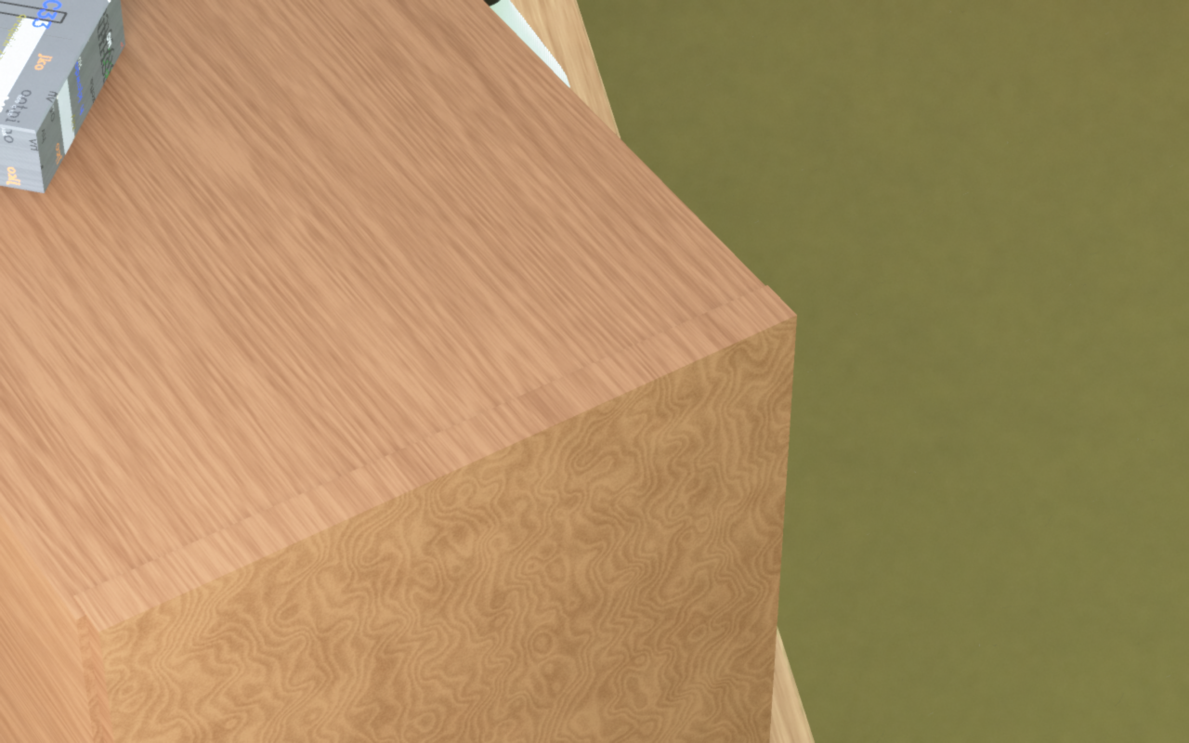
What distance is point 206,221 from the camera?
4.045 feet

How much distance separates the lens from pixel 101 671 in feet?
3.655

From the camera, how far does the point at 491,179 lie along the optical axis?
1.249 meters

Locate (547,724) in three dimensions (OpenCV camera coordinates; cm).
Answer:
(-1.7, 12.6, 126.8)

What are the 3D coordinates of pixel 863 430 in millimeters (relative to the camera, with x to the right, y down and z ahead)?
(234, 51, 3093)

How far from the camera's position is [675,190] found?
331.5 cm

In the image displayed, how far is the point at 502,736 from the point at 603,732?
50 mm

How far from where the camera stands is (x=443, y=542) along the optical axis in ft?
3.832

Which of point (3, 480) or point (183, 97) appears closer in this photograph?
point (3, 480)

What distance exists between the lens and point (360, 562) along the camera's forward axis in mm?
1150

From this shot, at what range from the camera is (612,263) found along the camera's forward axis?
1219 millimetres

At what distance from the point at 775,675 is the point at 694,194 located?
1.625 m

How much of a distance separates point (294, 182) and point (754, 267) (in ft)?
6.590

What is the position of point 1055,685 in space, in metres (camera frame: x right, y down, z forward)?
(0.375, 0.256, 2.888)

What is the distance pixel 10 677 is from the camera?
47.66 inches

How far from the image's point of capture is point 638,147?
11.018 ft

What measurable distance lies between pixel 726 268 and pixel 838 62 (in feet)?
7.400

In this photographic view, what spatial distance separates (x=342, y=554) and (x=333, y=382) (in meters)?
0.066

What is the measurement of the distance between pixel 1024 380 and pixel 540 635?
195.1 centimetres

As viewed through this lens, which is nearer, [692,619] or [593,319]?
[593,319]
